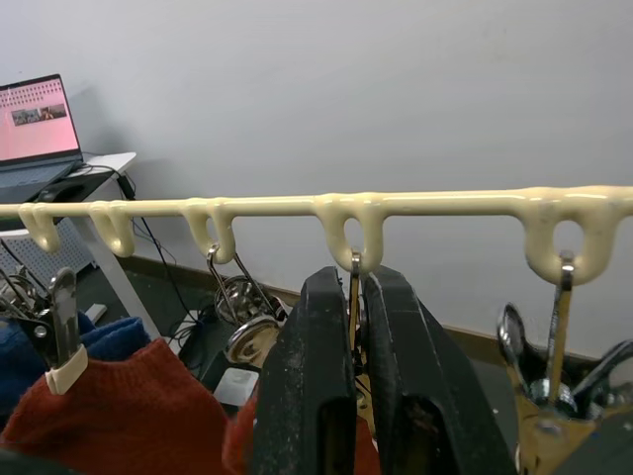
Query: Estimate how far from the lens point (x=369, y=212) is. I need it in centimetres.
Result: 9
Query: distance camera point (x=337, y=332)
I need it in centimetres.
Result: 7
Query: Check whether point (x=411, y=15) lies at a greater depth than point (x=290, y=367).
Result: yep
Query: Along the viewing direction, how far away is point (x=383, y=76)? I need it in centimetres.
Result: 73
Query: camera to point (x=379, y=199) distance pls
I need it in centimetres.
Result: 9
